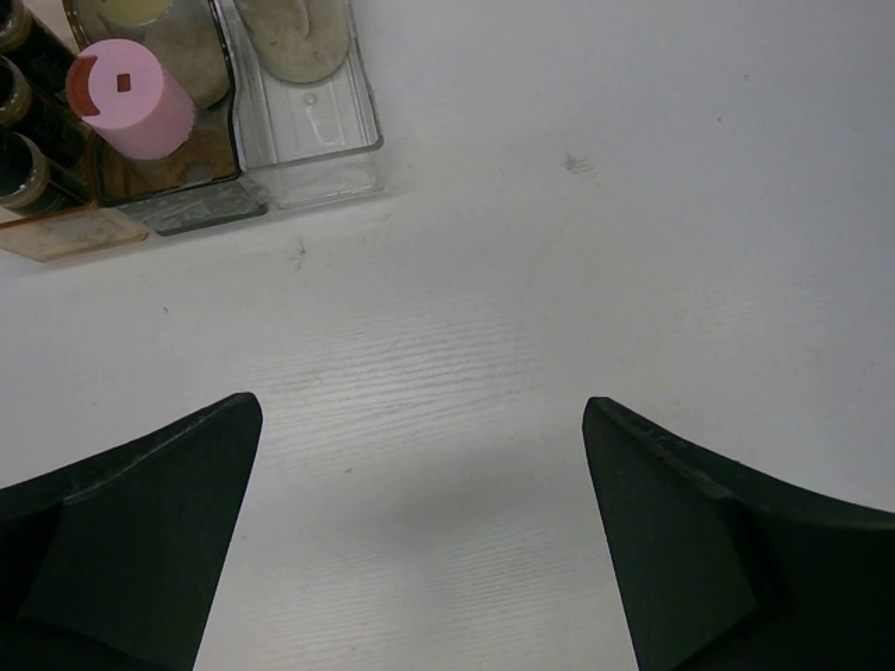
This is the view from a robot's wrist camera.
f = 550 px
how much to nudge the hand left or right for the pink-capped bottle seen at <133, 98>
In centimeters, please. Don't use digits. Left fourteen centimetres.
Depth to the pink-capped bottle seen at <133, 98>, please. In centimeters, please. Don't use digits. Twenty-six centimetres.
